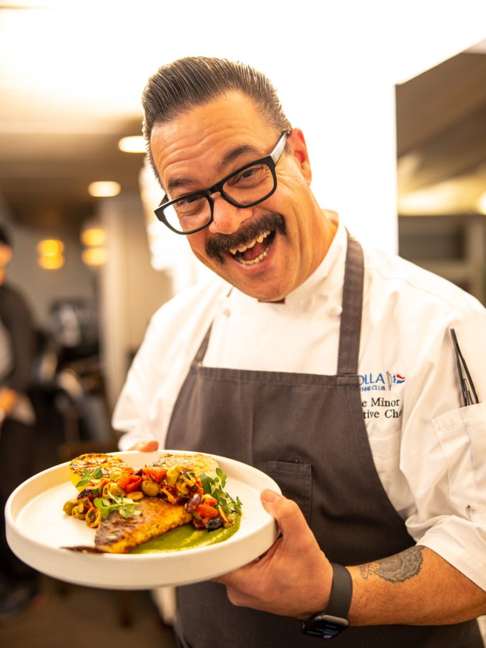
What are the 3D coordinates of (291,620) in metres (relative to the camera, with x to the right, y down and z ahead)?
(0.08, 0.48, 0.83)

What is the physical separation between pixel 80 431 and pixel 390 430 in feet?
2.01

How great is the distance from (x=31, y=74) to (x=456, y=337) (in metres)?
0.78

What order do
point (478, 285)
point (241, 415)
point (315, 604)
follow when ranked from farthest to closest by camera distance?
point (478, 285)
point (241, 415)
point (315, 604)

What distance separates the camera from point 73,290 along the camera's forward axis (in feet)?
3.29

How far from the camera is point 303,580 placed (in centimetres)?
66

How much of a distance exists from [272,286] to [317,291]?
10cm

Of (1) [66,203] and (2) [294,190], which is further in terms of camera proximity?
(1) [66,203]

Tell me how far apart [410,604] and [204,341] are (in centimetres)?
55

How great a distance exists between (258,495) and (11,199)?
0.73m

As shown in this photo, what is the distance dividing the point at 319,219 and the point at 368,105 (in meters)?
0.25

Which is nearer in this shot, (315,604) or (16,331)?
(315,604)

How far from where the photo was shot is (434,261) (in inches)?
40.6

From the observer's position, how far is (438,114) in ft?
3.30

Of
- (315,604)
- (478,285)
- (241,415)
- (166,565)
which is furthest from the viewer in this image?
(478,285)

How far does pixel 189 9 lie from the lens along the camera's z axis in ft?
2.64

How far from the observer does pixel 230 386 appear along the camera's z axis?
895mm

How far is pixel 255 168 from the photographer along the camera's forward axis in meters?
0.74

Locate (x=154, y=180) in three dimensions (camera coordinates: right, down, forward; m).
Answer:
(-0.15, -0.25, 0.88)

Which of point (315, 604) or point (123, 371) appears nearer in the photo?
point (315, 604)

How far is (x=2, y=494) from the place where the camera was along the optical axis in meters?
0.88

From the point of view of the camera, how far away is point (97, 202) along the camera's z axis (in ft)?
3.23

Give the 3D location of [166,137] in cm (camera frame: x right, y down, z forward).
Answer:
(-11, -27, 75)
